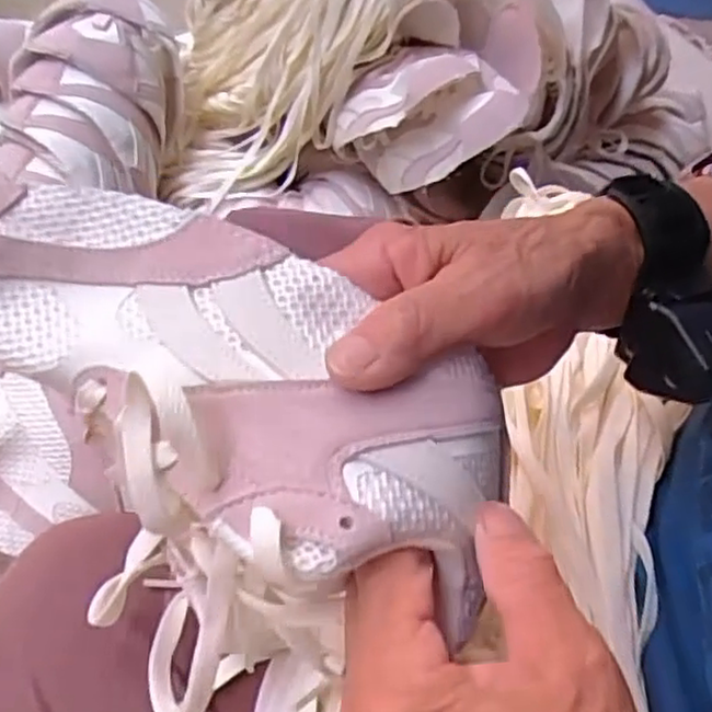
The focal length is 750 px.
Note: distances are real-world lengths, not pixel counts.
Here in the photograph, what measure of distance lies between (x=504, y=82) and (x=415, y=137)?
0.123m

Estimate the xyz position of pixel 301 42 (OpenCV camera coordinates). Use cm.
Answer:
(-5.6, -32.2, 74.0)

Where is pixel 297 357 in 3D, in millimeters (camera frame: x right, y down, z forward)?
(-18, 0, 235)

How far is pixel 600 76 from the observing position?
757 mm

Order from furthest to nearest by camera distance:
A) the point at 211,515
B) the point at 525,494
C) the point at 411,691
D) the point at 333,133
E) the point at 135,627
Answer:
the point at 333,133
the point at 525,494
the point at 135,627
the point at 211,515
the point at 411,691

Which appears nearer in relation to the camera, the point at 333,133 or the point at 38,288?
the point at 38,288

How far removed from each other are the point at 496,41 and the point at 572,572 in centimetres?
62.2

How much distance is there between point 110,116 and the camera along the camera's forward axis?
0.727 m

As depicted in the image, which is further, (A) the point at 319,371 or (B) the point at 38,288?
(B) the point at 38,288

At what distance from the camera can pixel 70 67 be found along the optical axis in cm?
71.8

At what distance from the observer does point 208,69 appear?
847 millimetres

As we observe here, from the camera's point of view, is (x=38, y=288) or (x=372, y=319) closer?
(x=372, y=319)

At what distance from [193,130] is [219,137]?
31 mm

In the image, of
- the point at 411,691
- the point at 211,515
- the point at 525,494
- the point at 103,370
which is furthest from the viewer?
the point at 525,494

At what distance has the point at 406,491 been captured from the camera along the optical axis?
8.82 inches

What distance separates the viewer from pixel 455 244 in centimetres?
24.7

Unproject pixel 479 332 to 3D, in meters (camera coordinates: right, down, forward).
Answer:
(0.040, -0.008, 0.237)

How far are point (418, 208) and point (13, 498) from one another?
0.559 m

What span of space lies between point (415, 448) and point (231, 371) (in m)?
0.060

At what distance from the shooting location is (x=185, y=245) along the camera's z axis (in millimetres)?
250

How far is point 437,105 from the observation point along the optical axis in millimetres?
716

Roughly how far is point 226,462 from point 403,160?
1.883 ft

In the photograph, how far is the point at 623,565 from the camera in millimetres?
335
